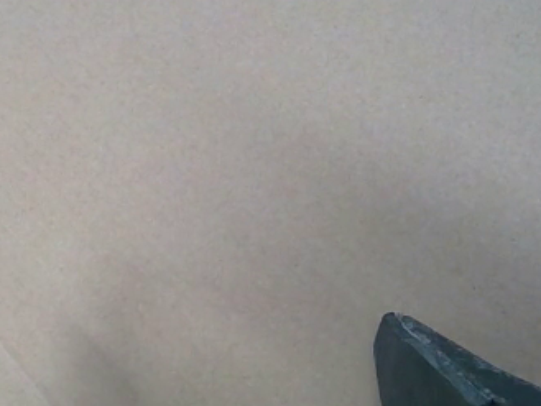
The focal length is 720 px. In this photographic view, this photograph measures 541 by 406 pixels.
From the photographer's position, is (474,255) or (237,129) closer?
(474,255)

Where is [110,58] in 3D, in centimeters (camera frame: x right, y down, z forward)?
(-4.5, -4.0, 19.7)

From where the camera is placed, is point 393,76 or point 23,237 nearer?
point 393,76

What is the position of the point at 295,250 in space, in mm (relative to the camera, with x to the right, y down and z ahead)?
(5, 11, 168)

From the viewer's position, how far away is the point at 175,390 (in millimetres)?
172

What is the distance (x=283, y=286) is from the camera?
6.58 inches

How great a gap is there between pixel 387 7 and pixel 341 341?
7.7cm

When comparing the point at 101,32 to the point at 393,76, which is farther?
the point at 101,32

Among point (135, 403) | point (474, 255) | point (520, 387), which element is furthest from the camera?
point (135, 403)

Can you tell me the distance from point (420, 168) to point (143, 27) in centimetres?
8.6

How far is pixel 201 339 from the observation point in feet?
0.566

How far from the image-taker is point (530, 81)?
0.156 metres

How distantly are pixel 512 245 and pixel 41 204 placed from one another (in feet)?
0.406

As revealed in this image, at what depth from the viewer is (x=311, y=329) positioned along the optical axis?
0.535ft

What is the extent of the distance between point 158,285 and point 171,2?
0.076m

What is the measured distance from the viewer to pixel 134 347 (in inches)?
7.04

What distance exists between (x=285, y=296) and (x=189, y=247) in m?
0.028

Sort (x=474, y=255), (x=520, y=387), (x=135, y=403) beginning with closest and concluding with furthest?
1. (x=520, y=387)
2. (x=474, y=255)
3. (x=135, y=403)

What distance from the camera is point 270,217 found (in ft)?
0.563

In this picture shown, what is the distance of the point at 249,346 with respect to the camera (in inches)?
6.60

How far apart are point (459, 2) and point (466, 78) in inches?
0.69

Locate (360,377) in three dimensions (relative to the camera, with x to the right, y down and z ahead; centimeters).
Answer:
(2.0, 3.8, 15.7)

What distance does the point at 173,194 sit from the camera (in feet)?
0.599
